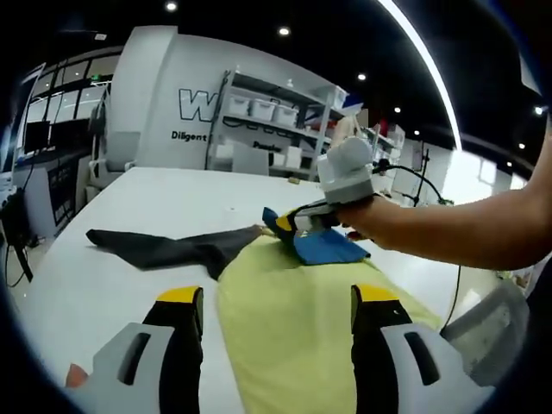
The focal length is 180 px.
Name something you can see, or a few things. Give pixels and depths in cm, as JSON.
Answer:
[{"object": "white table", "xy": [129, 198], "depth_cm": 42.4}, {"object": "blue sleeve", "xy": [326, 246], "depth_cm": 43.1}, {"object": "yellow shirt", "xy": [302, 328], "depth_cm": 20.1}]

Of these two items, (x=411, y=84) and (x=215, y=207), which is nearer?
(x=215, y=207)

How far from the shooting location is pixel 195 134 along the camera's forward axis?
2.26 metres

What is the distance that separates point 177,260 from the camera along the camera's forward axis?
257 millimetres

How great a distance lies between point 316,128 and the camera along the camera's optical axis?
293.0 centimetres

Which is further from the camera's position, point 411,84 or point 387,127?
point 387,127

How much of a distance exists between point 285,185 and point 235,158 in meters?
1.08

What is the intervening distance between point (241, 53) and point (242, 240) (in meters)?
3.00

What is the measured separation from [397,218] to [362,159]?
7.8 centimetres

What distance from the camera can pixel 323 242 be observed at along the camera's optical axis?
447 mm

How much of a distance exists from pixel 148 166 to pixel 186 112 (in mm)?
926

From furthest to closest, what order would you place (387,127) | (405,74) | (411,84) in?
(387,127) → (411,84) → (405,74)

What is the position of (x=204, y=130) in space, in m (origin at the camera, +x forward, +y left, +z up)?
(2.308, 1.078, 1.091)

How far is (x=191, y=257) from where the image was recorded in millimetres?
273

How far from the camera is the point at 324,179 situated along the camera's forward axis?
222mm

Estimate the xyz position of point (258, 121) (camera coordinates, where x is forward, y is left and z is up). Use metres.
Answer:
(2.028, 0.262, 1.031)

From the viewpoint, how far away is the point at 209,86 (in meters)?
2.07

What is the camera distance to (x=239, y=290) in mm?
245
